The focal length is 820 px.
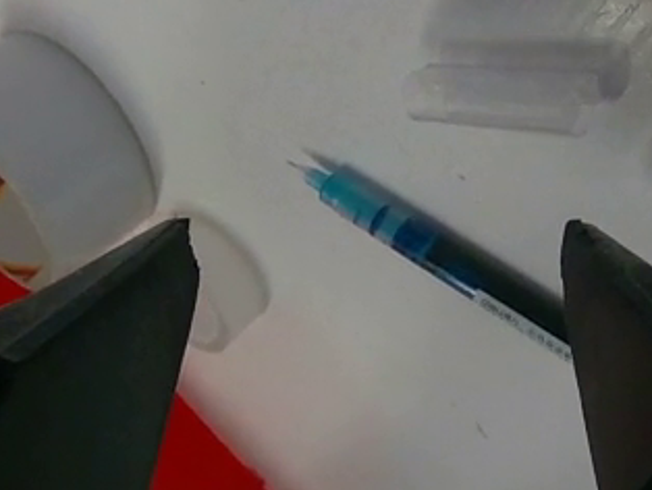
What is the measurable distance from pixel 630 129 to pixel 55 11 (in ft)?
0.654

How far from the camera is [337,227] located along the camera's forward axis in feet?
0.789

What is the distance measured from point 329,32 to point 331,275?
0.089 meters

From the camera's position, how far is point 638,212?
0.164 metres

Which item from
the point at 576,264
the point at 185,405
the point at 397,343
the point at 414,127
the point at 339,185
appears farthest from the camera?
the point at 185,405

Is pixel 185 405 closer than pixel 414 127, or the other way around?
pixel 414 127

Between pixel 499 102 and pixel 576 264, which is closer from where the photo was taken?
pixel 576 264

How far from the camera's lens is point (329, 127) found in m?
0.215

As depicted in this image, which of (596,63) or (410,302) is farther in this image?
(410,302)

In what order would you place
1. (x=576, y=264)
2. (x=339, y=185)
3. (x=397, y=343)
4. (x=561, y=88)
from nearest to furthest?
(x=576, y=264)
(x=561, y=88)
(x=339, y=185)
(x=397, y=343)

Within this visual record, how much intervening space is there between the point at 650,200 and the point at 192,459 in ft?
0.997

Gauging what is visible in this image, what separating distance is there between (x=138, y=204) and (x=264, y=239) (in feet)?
0.186

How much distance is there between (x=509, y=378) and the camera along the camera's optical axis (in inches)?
9.06

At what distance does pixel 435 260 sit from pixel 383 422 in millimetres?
105

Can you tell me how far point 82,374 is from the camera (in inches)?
4.12

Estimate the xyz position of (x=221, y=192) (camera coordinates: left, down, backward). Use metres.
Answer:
(0.034, -0.018, -0.273)

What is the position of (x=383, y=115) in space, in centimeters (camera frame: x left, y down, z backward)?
(-1.4, -3.2, -19.8)

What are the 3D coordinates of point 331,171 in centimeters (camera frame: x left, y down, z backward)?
(-0.2, -2.1, -22.6)

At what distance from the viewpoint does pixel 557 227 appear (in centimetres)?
18.2

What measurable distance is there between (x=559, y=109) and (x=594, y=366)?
0.061 m

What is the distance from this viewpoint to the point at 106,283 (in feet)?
0.376

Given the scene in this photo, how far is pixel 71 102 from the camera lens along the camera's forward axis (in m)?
0.274

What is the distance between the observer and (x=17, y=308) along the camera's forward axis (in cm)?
10.8
